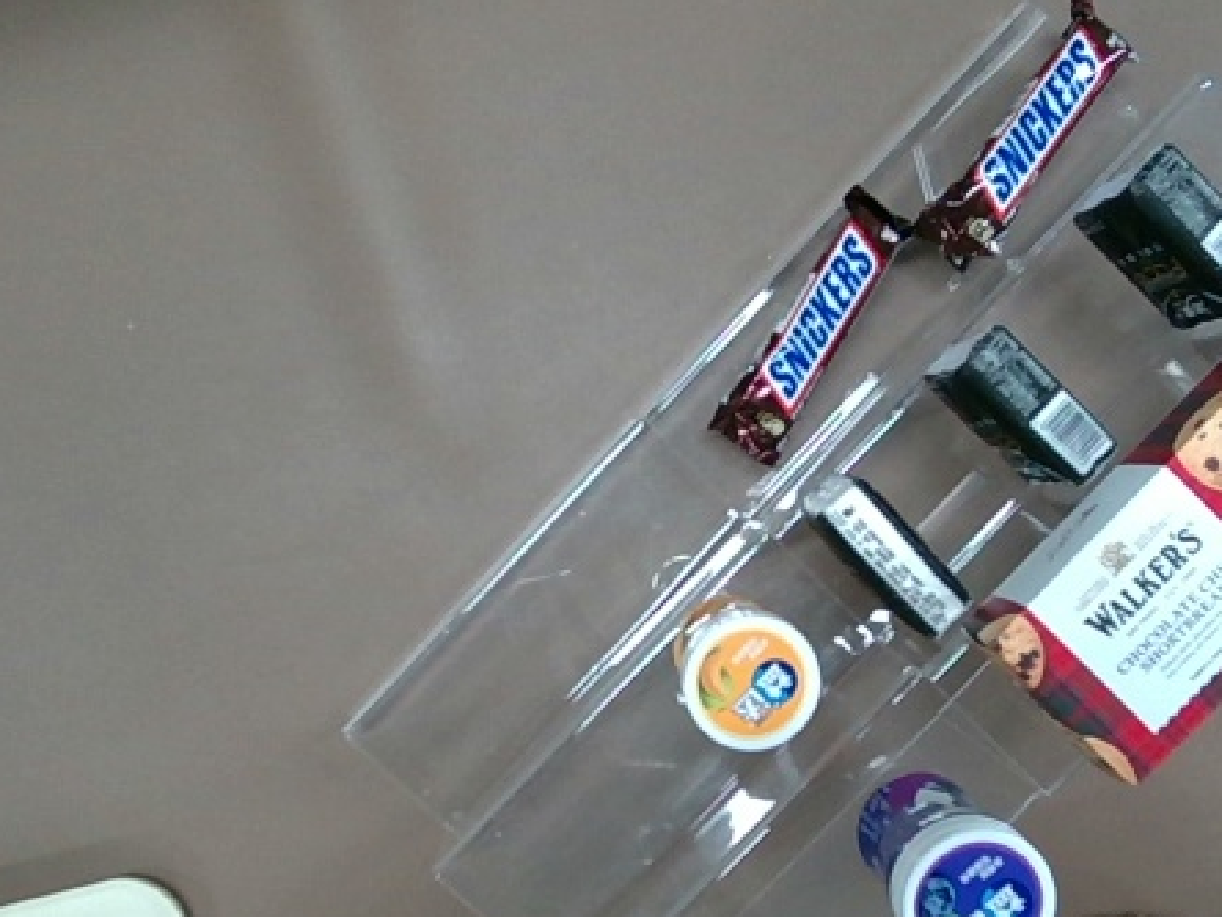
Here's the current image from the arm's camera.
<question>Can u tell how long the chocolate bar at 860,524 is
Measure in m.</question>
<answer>roughly 0.078 metres</answer>
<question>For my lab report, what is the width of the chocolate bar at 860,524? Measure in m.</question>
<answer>roughly 0.028 metres</answer>
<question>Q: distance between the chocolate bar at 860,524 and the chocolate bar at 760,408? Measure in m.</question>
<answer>roughly 0.106 metres</answer>
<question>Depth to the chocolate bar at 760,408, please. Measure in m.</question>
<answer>roughly 0.519 metres</answer>
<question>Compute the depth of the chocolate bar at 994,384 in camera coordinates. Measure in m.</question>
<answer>roughly 0.434 metres</answer>
